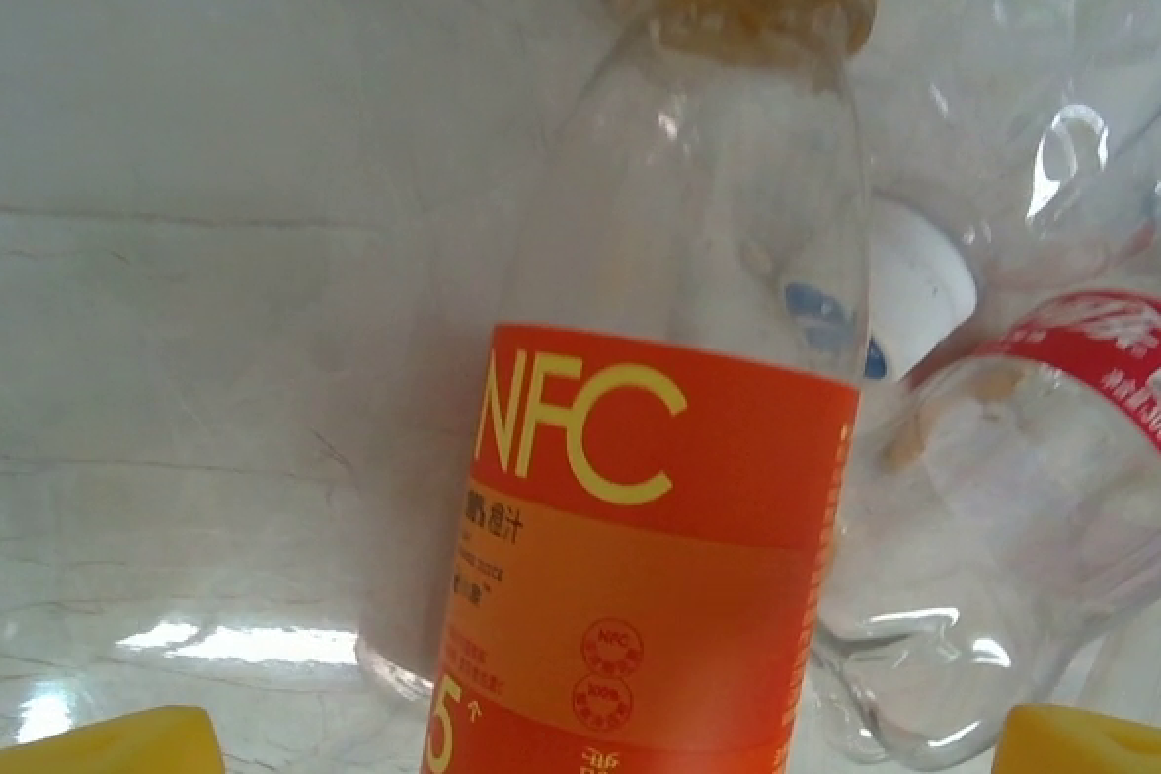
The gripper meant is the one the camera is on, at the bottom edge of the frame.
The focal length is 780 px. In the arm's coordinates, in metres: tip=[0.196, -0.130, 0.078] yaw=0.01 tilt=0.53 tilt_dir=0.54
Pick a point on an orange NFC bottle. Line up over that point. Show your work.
Orange NFC bottle: at (642, 630)
Where the gripper would land: (587, 723)
Error right in the picture ≈ 0.007 m
Error up in the picture ≈ 0.012 m
Picture right, in the arm's axes = (cos(yaw), sin(yaw)) = (cos(0.01), sin(0.01)) = (1.000, 0.010)
Picture up, in the arm's axes = (-sin(yaw), cos(yaw)) = (-0.010, 1.000)
Move = error right × picture right + error up × picture up = 0.007 × (1.000, 0.010) + 0.012 × (-0.010, 1.000) = (0.007, 0.012) m
New position = tip + move = (0.196, -0.130) + (0.007, 0.012) = (0.203, -0.118) m
Distance to move = √(0.007² + 0.012²) = 0.014 m
Lined up already (within 0.02 m)? 0.014 < 0.02, so yes
